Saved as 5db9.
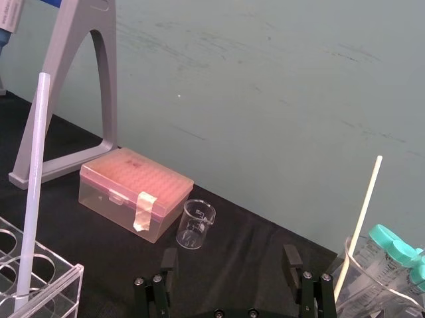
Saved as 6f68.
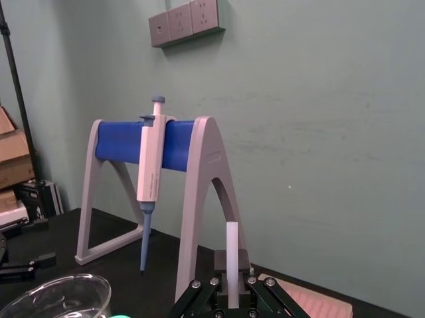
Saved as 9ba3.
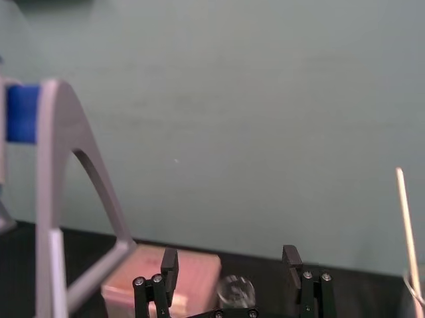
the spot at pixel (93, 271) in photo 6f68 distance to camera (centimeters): 47.6
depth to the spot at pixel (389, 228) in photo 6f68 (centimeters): 57.6
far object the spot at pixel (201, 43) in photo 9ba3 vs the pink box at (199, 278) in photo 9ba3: spot at pixel (201, 43) in photo 9ba3
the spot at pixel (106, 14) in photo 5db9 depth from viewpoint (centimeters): 30.4
